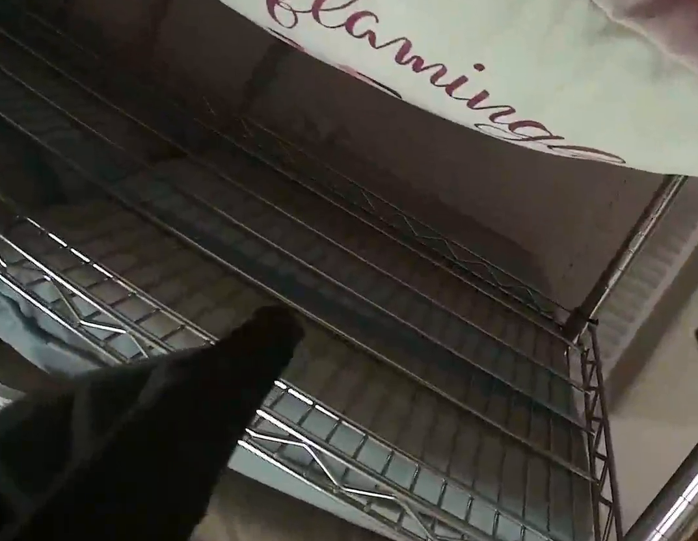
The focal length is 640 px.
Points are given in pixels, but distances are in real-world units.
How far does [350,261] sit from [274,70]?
1.335 ft

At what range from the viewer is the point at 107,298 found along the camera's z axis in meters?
0.434

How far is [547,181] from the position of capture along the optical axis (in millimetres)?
856

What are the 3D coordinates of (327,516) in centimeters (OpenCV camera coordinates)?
(-1.8, 18.1, 48.7)

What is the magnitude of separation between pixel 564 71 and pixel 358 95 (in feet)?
2.079

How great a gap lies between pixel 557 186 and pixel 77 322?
0.653 m

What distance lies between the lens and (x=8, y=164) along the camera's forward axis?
1.706 feet

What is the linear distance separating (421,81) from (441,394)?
26.7 cm

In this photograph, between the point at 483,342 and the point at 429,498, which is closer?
the point at 429,498

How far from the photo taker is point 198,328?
445mm

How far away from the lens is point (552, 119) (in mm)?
322

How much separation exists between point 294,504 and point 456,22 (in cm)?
36.1

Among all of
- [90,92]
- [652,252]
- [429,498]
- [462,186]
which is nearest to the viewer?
[429,498]

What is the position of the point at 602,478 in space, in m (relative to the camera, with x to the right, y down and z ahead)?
(0.196, 0.171, 0.492)

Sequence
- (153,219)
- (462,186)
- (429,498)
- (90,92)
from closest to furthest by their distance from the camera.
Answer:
(429,498), (153,219), (90,92), (462,186)

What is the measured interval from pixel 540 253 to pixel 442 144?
0.214 m

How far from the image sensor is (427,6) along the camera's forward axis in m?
0.293

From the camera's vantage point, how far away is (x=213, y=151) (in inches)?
28.98

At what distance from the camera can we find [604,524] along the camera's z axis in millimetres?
465

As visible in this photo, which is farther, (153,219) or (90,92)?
(90,92)

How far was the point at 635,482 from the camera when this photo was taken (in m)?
0.884

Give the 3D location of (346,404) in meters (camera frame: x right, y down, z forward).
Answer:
(-0.003, 0.093, 0.456)

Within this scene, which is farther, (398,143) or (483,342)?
(398,143)
